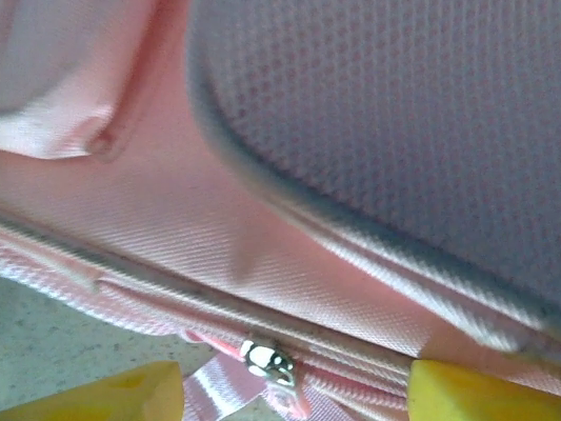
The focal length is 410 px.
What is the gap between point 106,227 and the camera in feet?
0.313

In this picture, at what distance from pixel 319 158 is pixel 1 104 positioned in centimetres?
7.1

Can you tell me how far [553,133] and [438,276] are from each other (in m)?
0.032

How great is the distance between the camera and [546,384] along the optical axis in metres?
0.075

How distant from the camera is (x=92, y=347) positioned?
22.6 centimetres

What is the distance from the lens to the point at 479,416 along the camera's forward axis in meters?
0.064

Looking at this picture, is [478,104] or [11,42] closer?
[478,104]

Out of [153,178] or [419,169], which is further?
[153,178]

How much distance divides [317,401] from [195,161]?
13.3 centimetres

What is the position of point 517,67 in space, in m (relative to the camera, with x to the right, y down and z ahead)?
(0.041, -0.025, 0.071)

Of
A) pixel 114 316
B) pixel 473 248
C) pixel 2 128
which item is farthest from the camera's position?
pixel 114 316

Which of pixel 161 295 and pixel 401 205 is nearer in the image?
pixel 401 205

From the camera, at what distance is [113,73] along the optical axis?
0.090 meters

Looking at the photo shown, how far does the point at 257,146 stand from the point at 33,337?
23.8 cm

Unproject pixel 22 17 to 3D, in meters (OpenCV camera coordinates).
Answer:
(-0.057, -0.042, 0.093)

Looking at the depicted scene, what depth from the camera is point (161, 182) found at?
3.69 inches

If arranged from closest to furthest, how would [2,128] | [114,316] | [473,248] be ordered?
[473,248]
[2,128]
[114,316]

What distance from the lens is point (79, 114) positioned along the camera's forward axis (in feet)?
0.298

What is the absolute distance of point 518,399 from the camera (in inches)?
2.71

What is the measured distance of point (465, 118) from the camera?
71 millimetres

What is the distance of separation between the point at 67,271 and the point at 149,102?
4.7 cm

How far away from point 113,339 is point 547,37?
0.226m

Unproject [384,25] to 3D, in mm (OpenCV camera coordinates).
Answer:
(18, -32, 73)
